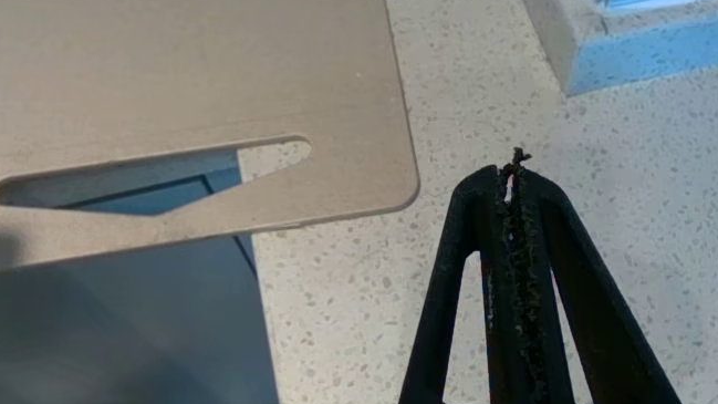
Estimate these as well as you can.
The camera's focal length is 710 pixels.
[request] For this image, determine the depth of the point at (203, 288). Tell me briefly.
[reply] Roughly 55.0 cm.
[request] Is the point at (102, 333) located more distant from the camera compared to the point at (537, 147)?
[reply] Yes
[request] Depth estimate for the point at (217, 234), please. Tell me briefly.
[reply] I'd say 41.6 cm.
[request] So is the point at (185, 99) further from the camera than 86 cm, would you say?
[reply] No
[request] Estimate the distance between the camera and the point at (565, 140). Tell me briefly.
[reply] Around 43.8 cm.
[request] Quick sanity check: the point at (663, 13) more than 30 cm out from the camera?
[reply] Yes
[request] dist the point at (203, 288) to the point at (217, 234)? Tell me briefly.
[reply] Estimated: 14.7 cm.
